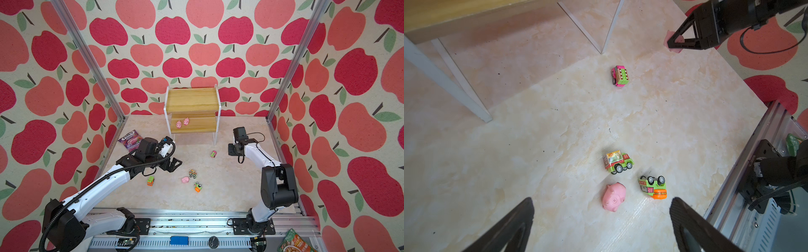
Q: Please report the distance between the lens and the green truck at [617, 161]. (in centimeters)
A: 25.9 cm
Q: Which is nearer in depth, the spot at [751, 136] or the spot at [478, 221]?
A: The spot at [478, 221]
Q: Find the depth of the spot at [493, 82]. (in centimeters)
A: 27.3 cm
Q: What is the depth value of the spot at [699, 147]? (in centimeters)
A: 35.0 cm
